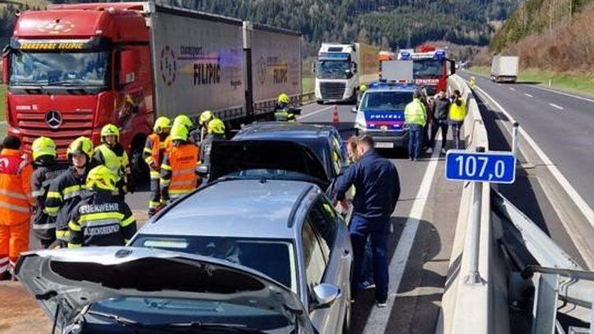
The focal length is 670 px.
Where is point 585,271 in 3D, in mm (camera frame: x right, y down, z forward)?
(2369, 857, 5504)

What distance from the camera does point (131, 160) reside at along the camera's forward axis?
14.3 m

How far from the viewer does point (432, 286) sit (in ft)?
24.6

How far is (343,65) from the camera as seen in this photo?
37.7m

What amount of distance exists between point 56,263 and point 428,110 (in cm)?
1720

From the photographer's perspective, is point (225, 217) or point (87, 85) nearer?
point (225, 217)

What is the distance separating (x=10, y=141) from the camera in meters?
7.96

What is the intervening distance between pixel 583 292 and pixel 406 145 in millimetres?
12611

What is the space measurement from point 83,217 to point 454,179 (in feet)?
11.5

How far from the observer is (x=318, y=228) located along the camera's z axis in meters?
5.75

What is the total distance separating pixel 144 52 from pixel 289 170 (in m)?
7.72

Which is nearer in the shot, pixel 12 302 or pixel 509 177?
pixel 509 177

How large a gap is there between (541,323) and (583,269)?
1.10m

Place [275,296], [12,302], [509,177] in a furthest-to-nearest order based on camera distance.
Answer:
[12,302] > [509,177] > [275,296]

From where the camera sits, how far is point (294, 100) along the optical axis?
3286 centimetres

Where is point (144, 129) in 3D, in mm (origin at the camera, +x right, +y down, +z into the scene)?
(-3380, -841, 14930)

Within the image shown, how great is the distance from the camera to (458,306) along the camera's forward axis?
4.93 metres

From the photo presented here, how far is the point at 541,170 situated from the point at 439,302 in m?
9.29

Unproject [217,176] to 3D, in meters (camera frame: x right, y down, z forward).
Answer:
(-1.03, 0.12, 8.69)

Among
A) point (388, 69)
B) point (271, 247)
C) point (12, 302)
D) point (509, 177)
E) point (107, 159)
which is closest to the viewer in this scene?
point (271, 247)

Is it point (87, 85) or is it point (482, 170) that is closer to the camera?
point (482, 170)

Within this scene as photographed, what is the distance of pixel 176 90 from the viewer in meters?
16.7

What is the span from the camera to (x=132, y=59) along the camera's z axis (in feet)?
46.7
